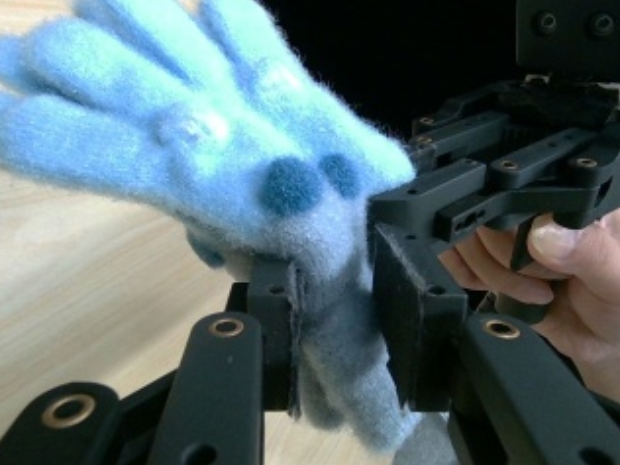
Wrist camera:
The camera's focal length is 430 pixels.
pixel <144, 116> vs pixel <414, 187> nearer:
Pixel <144, 116>
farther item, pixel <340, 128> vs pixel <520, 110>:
Pixel <520, 110>
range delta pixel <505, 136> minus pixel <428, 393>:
101mm
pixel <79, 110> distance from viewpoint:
76mm
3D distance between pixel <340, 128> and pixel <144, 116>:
40mm
